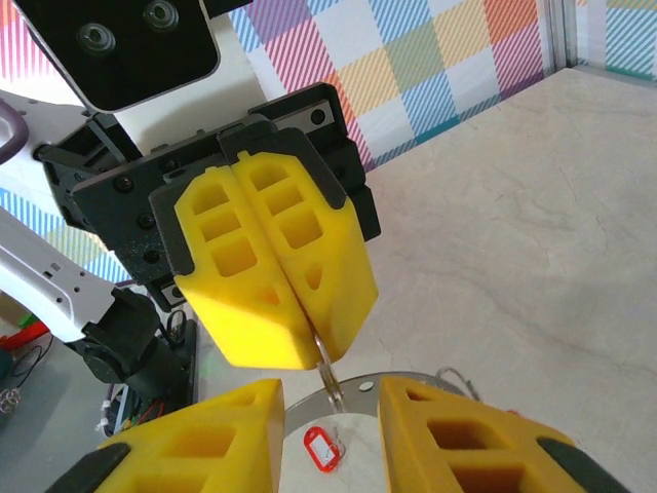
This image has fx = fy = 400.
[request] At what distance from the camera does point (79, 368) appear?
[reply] Around 25.5 in
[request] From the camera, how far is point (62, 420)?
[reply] Around 22.4 in
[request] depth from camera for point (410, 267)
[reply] Around 19.4 in
